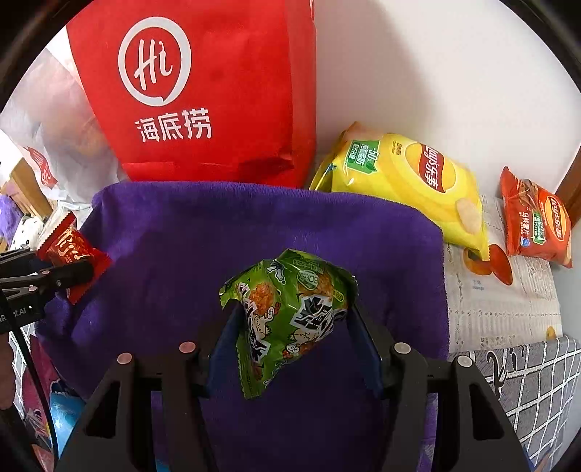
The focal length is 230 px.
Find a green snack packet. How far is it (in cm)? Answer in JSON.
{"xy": [293, 297], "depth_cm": 8.9}
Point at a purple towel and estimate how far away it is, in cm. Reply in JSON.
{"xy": [174, 241], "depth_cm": 18.4}
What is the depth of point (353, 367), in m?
0.124
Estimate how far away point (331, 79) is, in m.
0.190
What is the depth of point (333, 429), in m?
0.101
